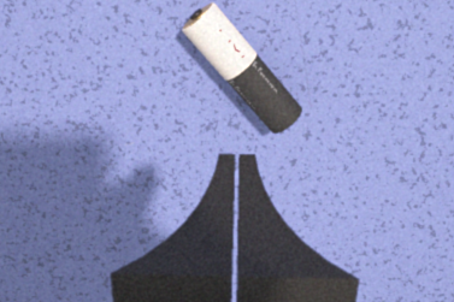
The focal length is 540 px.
In your own frame, how far and which ways do you need to move to touch the spot at pixel (58, 241) in cm? Leave out the unit. Use signs: + is left and up and forward.
[+7.7, -8.8, +9.1]

How far ahead of the fingertips, along the gripper's axis, is the battery at (242, 67) in cm? Leave out the unit.
7.7

